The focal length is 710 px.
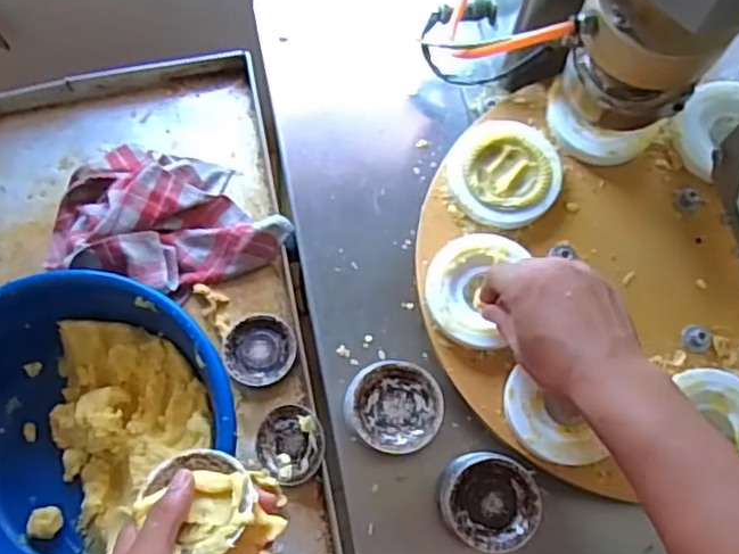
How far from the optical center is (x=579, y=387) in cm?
46.2

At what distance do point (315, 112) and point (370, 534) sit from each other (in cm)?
42.1

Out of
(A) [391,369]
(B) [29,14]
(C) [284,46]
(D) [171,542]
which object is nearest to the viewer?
(D) [171,542]

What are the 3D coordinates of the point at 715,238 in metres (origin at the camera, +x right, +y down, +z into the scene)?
(0.304, -0.034, 0.640)

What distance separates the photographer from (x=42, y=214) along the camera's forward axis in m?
0.76

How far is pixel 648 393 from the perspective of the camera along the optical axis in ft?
1.45

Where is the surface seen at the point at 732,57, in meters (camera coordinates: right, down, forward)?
(0.366, -0.222, 0.742)

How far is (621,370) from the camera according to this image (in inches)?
17.81

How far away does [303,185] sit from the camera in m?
0.71

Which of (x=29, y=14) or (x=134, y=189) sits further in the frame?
(x=29, y=14)

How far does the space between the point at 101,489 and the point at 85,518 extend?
0.03m

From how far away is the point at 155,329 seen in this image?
654 millimetres

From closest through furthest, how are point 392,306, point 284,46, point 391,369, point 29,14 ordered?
1. point 391,369
2. point 392,306
3. point 284,46
4. point 29,14

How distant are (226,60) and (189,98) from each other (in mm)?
59

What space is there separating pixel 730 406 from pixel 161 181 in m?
0.57

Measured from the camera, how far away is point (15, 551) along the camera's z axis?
2.083ft

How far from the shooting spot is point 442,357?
0.61 m

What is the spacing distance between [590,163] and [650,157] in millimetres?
54

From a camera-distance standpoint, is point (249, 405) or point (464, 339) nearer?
point (464, 339)

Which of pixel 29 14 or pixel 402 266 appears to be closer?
pixel 402 266

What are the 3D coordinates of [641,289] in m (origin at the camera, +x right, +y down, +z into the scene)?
(0.237, 0.011, 0.631)

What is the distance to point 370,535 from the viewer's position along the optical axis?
1.992 feet

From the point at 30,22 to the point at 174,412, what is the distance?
0.75 metres
